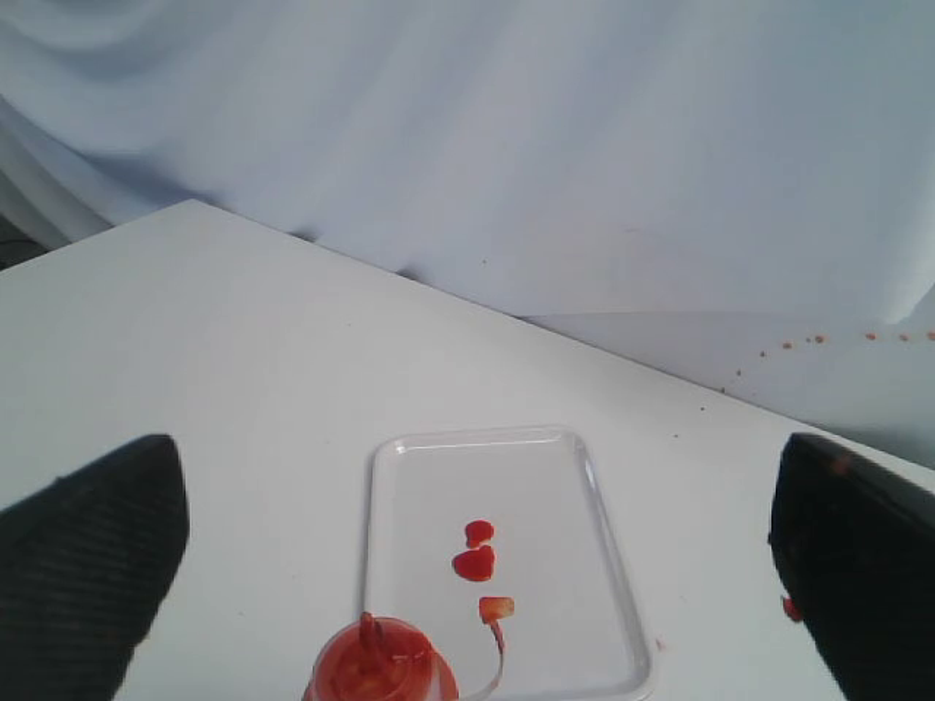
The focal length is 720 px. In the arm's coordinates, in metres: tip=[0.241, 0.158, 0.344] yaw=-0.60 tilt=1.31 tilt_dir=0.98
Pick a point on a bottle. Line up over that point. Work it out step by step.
Bottle: at (382, 665)
Going straight down, the gripper lands: below the picture
Error right in the picture ≈ -0.039 m
Error up in the picture ≈ 0.084 m
Picture right, in the arm's axes = (cos(yaw), sin(yaw)) = (cos(-0.60), sin(-0.60)) = (0.825, -0.565)
Picture up, in the arm's axes = (-sin(yaw), cos(yaw)) = (0.565, 0.825)
Move = error right × picture right + error up × picture up = -0.039 × (0.825, -0.565) + 0.084 × (0.565, 0.825) = (0.015, 0.091) m
Goal = tip + move = (0.241, 0.158) + (0.015, 0.091) = (0.256, 0.249) m
Length of the move = √(0.015² + 0.091²) = 0.092 m
Lined up already (within 0.02 m)? 0.092 ≥ 0.02, so no
